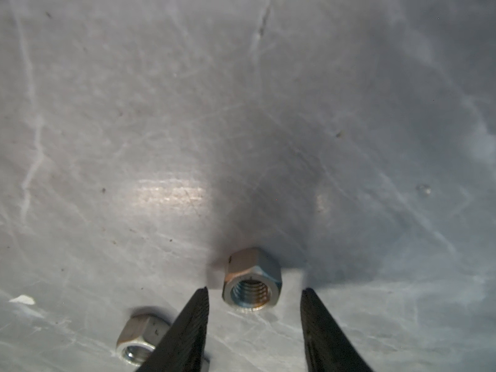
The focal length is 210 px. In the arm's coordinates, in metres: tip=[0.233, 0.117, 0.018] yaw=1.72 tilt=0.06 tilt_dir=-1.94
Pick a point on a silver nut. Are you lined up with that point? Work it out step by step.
Silver nut: at (253, 272)
Where the gripper would land: (252, 300)
Gap right in the image: about 0.001 m
Gap up in the image: about 0.020 m
Image right, in the arm's axes = (cos(yaw), sin(yaw)) = (cos(1.72), sin(1.72)) = (-0.149, 0.989)
Image up, in the arm's axes = (-sin(yaw), cos(yaw)) = (-0.989, -0.149)
Move = gap right * image right + gap up * image up = 0.001 * (-0.149, 0.989) + 0.020 * (-0.989, -0.149) = (-0.020, -0.002) m
New position = tip + move = (0.233, 0.117) + (-0.020, -0.002) = (0.213, 0.115) m
Distance to move = sqrt((-0.020)^2 + (-0.002)^2) = 0.02010 m
Lined up (within 0.02 m)? 0.02010 >= 0.02, so no
